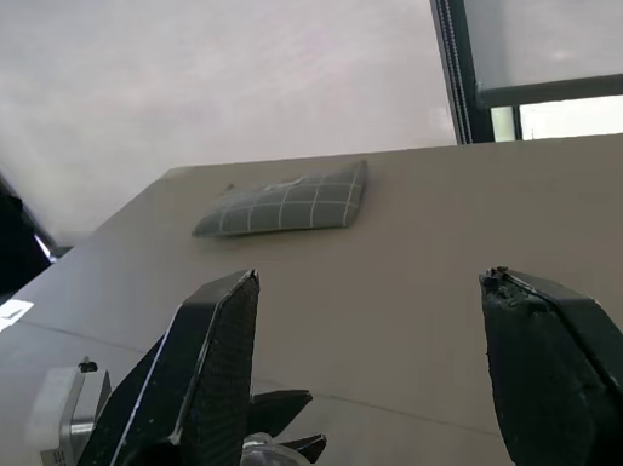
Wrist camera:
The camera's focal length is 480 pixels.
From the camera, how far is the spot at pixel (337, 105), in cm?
Around 89.2cm.
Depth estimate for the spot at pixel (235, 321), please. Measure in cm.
8.4cm from the camera.
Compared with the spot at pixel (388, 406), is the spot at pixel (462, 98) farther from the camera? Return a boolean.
true
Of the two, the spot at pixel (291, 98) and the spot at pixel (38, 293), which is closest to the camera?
Going with the spot at pixel (38, 293).
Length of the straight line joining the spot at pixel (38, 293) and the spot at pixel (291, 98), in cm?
About 55.3cm, straight-line.
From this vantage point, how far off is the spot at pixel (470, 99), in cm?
Around 74.6cm.
